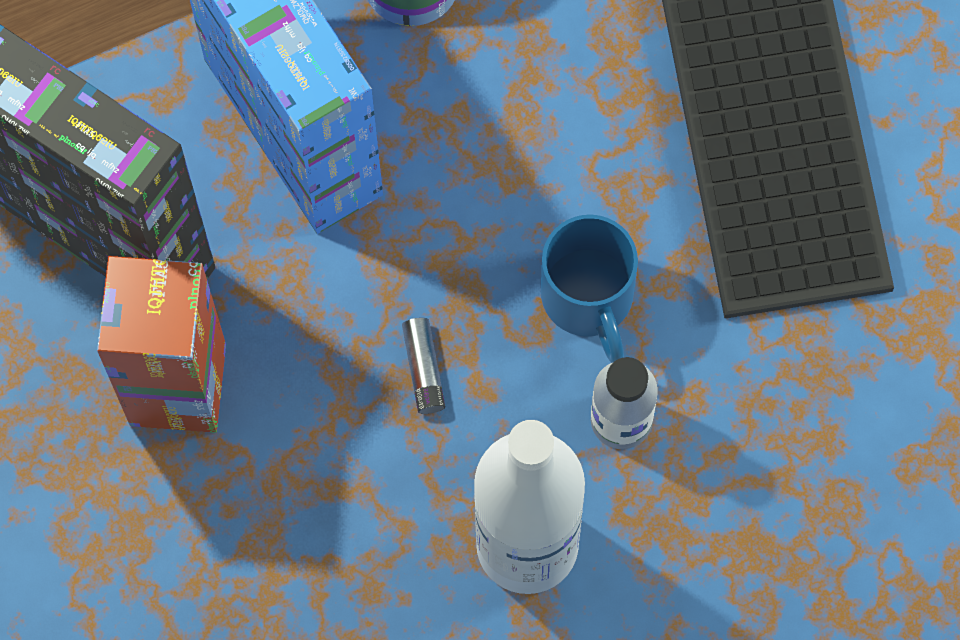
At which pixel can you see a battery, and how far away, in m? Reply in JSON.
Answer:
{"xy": [423, 365], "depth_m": 2.386}

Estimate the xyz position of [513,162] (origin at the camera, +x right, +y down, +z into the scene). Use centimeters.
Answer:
(2.6, -12.1, 245.4)

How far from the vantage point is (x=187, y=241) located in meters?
2.32

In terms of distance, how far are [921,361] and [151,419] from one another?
58.0cm

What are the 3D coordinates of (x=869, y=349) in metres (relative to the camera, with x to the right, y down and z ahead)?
(0.295, 0.022, 2.409)

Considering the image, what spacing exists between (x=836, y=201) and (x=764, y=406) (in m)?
0.17

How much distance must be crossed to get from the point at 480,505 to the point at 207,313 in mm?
252

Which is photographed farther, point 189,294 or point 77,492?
point 77,492

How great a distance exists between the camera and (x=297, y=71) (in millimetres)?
2230

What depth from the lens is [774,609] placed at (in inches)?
92.61

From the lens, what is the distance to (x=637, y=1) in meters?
2.49

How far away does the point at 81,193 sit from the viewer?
2223 millimetres

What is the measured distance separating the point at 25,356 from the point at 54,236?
3.68 inches

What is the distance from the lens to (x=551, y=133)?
2461mm

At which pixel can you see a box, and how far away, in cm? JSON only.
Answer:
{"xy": [297, 100], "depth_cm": 222.4}

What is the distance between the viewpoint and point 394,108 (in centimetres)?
246.8

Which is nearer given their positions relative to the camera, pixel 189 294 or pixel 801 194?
pixel 189 294

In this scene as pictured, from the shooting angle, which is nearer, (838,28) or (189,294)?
(189,294)

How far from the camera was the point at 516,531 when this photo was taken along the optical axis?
2175 millimetres
